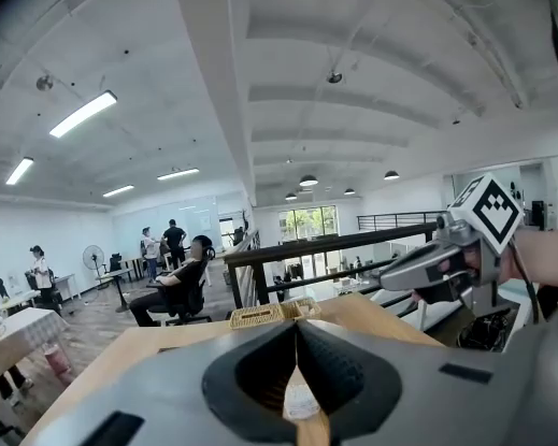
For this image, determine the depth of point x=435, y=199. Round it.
409 centimeters
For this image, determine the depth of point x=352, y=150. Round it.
508 centimeters
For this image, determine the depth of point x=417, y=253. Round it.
18 centimeters
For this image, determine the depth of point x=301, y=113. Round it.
351 centimeters
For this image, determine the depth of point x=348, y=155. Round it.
535 centimeters
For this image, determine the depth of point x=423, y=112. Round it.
301 centimeters
